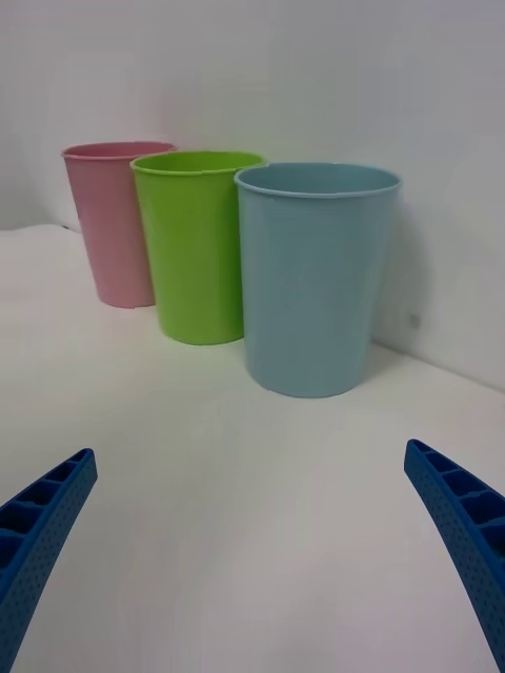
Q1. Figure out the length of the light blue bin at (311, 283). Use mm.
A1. Roughly 268 millimetres

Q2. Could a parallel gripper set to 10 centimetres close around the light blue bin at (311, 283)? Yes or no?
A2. No

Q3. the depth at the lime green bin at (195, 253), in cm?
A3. Roughly 48.8 centimetres

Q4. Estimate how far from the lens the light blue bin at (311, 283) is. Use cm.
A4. Roughly 38.8 centimetres

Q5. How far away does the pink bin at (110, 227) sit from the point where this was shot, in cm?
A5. Roughly 58.1 centimetres

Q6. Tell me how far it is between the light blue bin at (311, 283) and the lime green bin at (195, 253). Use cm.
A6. Roughly 16.5 centimetres

